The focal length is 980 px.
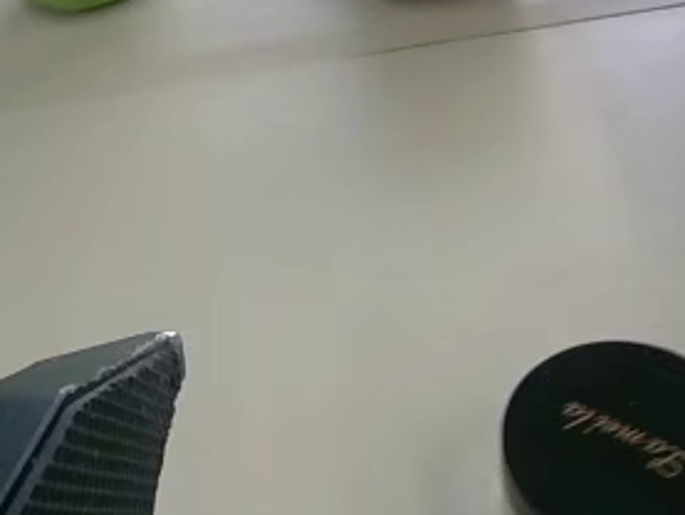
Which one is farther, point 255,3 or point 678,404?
point 255,3

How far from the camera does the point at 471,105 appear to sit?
32.7cm

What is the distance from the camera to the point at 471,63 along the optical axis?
344 millimetres

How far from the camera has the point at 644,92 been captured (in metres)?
0.320

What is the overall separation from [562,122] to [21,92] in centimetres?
19.9

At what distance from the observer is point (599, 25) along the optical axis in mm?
349

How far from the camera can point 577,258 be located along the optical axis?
0.887 ft

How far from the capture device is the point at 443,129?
1.048 ft

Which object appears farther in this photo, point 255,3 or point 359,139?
point 255,3

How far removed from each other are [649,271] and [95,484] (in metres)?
0.212

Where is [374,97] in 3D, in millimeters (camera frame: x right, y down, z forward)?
(12, -55, 338)

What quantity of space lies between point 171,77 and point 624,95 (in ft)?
0.535

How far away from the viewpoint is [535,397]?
21.1cm

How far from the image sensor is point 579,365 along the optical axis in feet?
0.702

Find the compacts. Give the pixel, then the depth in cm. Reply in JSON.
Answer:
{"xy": [621, 451], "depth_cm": 19.9}

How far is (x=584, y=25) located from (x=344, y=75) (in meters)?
0.090

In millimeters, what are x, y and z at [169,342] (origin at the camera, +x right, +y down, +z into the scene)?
(-18, 9, 103)
